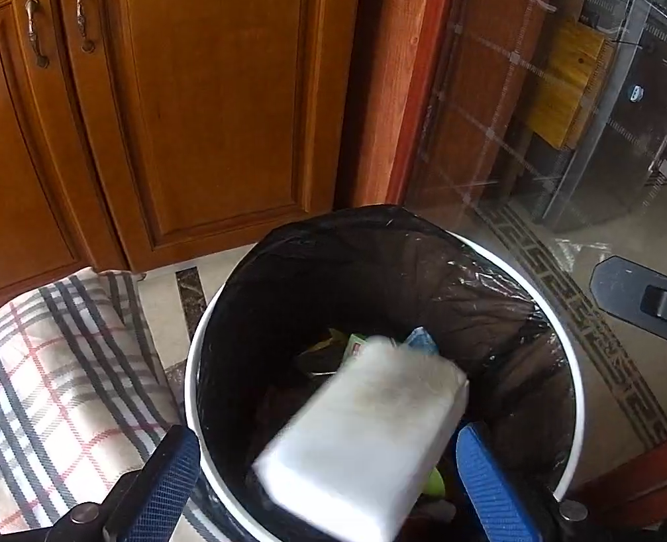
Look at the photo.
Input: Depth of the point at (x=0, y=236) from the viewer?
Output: 58.3 centimeters.
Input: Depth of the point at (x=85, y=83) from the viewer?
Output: 49.8 centimeters.
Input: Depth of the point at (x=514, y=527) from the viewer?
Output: 6.6 centimeters.
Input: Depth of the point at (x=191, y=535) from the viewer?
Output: 15.2 centimeters.
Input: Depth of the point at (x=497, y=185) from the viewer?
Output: 52.4 centimeters.
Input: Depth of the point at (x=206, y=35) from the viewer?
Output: 53.4 centimeters.
